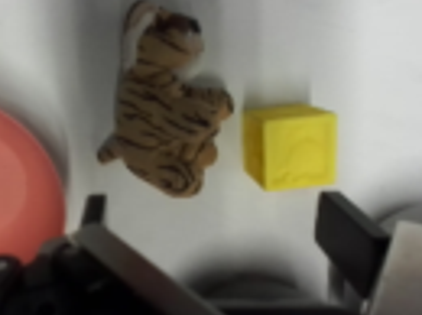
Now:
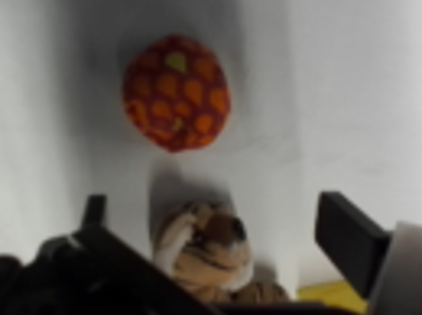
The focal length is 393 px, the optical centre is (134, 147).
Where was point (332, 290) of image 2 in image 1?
[269, 111]
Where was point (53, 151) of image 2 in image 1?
out of view
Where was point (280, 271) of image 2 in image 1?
[228, 91]
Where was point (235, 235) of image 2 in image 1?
[190, 26]
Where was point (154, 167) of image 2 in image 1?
out of view
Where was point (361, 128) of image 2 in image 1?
out of view
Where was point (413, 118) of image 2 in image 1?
out of view
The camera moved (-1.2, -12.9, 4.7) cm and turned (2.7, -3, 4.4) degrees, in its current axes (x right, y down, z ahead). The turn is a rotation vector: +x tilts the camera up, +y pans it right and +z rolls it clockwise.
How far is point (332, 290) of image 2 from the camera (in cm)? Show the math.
Match in image 1: (269, 111)
Lens distortion: small
Corrected for the turn = (269, 111) rotated by (-2.7, 3, -4.4) degrees = (289, 118)
Parallax in y = 118 - 290 = -172 px
Pixels from centre = 118 - 147 = -29 px
Depth = (focal length · move down - pixels from centre · move ahead) / parallax = (393 · (-12.9) - (-29) · 4.7) / (-172) = (-5069.7 - (-136.3)) / (-172) = -4933.4 / (-172) = 28.7 cm
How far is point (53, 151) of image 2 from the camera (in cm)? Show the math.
Match in image 1: out of view, so can't triangulate
Estimated depth ≈ 26.3 cm
